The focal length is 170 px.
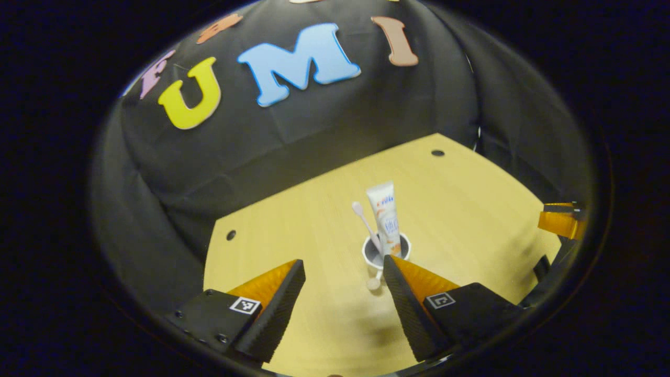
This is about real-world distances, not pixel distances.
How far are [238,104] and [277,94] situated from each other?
0.146 meters

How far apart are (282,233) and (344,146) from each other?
15.73 inches

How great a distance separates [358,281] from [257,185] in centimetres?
56.5

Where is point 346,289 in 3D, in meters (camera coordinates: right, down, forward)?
(0.022, 0.226, 0.277)

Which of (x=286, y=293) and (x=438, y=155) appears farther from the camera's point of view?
(x=438, y=155)

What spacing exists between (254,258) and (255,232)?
0.114 metres

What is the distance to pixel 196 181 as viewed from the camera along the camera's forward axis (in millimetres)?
565

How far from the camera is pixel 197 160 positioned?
19.99 inches

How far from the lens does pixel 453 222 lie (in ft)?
0.990

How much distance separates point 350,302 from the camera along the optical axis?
25.0 centimetres

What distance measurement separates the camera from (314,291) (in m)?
0.291

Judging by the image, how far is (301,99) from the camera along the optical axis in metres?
0.453

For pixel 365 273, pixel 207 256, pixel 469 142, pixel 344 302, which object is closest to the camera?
pixel 344 302

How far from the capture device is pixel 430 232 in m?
0.311

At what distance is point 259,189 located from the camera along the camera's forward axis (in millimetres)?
656

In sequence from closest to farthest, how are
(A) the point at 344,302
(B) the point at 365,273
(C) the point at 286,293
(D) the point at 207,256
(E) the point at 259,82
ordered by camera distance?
(C) the point at 286,293, (A) the point at 344,302, (B) the point at 365,273, (E) the point at 259,82, (D) the point at 207,256

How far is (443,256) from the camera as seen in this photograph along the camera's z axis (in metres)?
0.257

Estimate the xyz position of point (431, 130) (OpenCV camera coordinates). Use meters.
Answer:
(0.405, -0.287, 0.572)

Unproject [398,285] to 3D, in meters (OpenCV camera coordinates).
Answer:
(0.043, 0.073, 0.090)

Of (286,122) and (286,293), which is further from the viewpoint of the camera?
(286,122)

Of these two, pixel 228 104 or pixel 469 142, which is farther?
pixel 469 142

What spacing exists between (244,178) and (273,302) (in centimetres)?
64.9

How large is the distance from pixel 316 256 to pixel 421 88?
0.711 metres
